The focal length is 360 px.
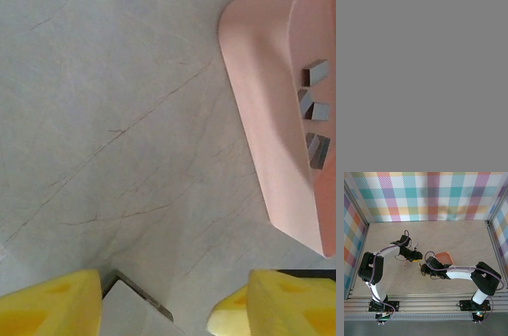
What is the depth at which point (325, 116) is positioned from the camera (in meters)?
0.267

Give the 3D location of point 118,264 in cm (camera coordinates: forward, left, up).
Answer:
(17.1, 2.4, -4.5)

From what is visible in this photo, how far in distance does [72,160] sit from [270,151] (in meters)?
0.118

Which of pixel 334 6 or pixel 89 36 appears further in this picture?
pixel 334 6

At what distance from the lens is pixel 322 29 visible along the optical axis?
0.243m

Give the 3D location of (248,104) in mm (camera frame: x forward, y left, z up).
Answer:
(196, -44, 35)

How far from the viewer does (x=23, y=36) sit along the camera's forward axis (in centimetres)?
11.7

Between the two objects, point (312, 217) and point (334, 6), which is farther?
point (334, 6)

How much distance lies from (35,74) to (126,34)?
0.042 m

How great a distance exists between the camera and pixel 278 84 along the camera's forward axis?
170 mm

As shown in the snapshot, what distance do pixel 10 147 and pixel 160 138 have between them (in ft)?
0.225

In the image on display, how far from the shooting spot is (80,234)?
15.3 cm

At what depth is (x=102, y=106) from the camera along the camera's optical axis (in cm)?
14.4

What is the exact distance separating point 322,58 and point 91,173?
0.197 metres

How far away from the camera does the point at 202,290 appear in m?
0.225

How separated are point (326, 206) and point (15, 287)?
231mm

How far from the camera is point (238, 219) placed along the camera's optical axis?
0.233 m

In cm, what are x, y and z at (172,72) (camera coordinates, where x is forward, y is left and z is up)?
(16.5, -0.2, 4.5)

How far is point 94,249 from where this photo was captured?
0.160 m

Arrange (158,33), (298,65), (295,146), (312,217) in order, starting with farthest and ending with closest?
1. (298,65)
2. (312,217)
3. (295,146)
4. (158,33)

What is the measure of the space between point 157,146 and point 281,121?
0.067 m

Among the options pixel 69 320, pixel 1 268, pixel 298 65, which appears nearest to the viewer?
pixel 69 320

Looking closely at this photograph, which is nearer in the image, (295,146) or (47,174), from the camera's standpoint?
(47,174)
